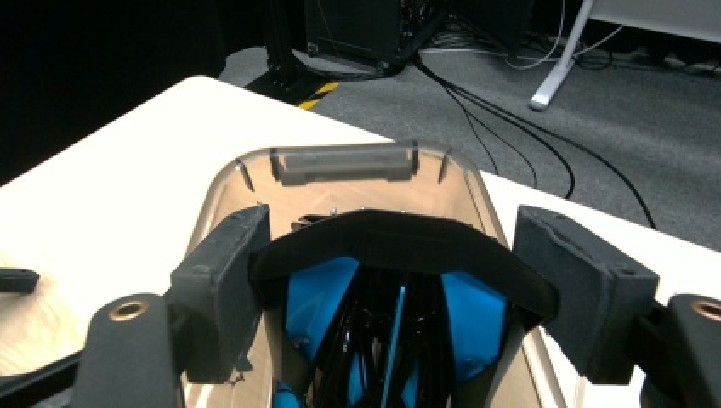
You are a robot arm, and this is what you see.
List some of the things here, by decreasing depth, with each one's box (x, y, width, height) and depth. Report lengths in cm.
1. black cable: [299, 61, 106, 21], 172.7 cm
2. black cable: [413, 54, 162, 145], 155.6 cm
3. clear plastic bin: [185, 141, 354, 267], 25.4 cm
4. blue plastic object: [286, 257, 73, 105], 9.5 cm
5. blue plastic object: [442, 272, 65, 109], 9.2 cm

